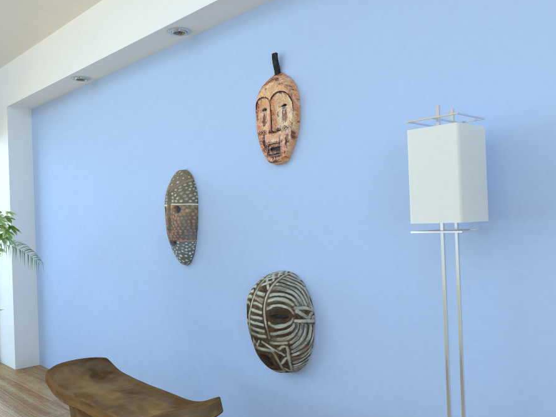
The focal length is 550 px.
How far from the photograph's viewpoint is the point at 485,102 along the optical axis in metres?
1.86

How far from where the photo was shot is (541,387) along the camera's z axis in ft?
5.73

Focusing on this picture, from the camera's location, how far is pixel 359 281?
2250 millimetres

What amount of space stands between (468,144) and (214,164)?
1527 millimetres

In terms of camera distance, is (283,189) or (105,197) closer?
(283,189)

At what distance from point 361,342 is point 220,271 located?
937mm

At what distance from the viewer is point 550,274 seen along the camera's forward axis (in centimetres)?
172

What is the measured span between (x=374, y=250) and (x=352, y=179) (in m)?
0.30

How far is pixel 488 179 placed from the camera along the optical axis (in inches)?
73.3

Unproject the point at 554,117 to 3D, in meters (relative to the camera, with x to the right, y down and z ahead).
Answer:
(0.84, -0.28, 1.71)

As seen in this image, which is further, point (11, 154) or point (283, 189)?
point (11, 154)

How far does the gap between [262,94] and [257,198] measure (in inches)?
19.5

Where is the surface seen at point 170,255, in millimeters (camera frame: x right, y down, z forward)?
(-631, 275, 3237)

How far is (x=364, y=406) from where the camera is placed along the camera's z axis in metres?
2.24

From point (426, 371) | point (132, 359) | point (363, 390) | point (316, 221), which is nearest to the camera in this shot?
point (426, 371)

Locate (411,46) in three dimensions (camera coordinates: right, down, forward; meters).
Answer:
(0.49, -0.60, 2.07)

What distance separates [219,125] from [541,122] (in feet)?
5.31

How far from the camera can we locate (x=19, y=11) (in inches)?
147

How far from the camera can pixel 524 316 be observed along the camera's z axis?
5.84 feet

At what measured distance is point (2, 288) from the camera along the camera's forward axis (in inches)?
188

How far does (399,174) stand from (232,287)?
3.71 feet

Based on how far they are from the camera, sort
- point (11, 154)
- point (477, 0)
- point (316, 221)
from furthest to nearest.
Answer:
point (11, 154) > point (316, 221) > point (477, 0)
